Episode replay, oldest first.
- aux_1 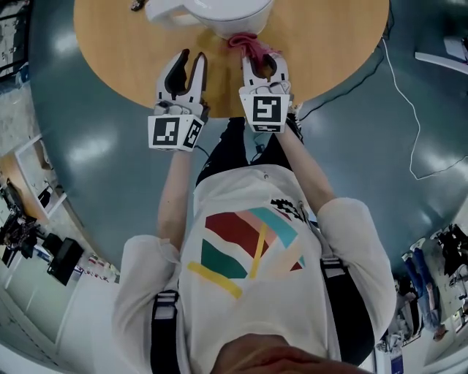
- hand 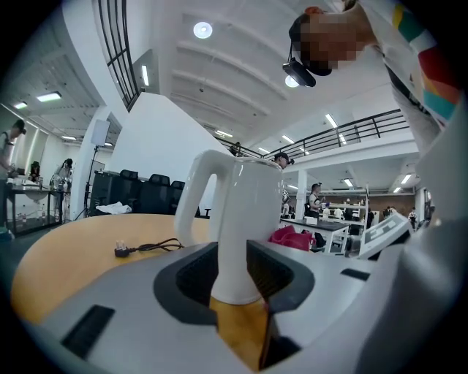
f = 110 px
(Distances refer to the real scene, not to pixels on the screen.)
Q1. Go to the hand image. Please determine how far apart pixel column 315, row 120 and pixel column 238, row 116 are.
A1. I'd say 5.05 m.

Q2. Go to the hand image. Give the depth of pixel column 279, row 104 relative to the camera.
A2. Close to 5.49 m.

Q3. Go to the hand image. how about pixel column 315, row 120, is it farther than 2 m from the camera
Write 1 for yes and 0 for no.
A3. 1

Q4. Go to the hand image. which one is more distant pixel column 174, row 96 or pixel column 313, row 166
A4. Pixel column 174, row 96 is more distant.

